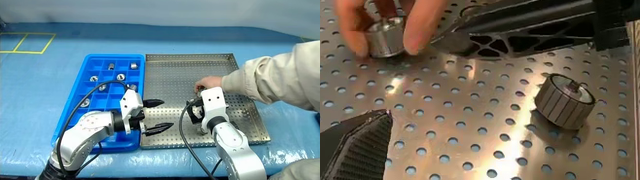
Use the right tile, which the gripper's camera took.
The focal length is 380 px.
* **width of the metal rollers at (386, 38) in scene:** 2.5 centimetres.
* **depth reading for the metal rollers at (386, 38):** 27.9 centimetres.
